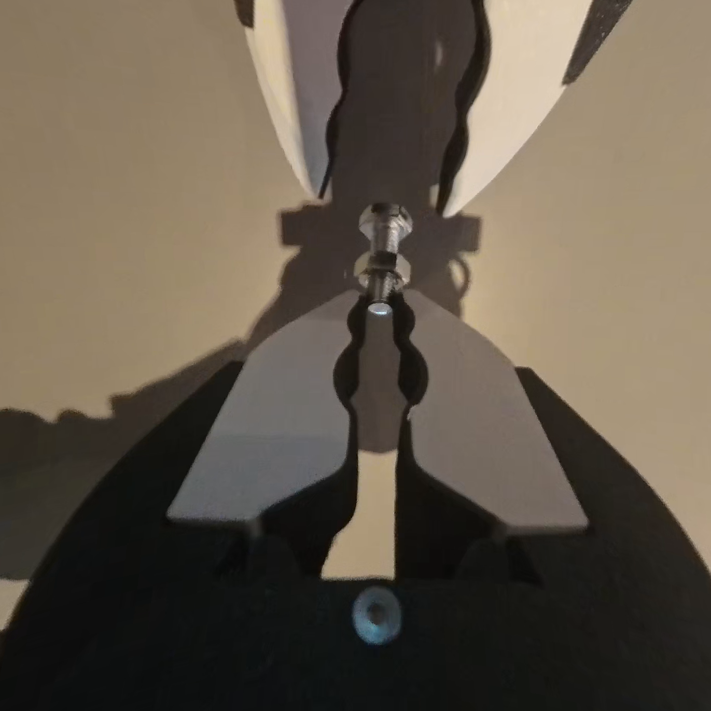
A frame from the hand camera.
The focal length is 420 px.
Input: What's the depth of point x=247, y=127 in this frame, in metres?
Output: 0.189 metres
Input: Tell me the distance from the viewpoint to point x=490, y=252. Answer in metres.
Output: 0.201 metres
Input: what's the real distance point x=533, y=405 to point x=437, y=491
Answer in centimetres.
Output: 3.0 centimetres
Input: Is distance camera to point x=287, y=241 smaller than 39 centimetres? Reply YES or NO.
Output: YES
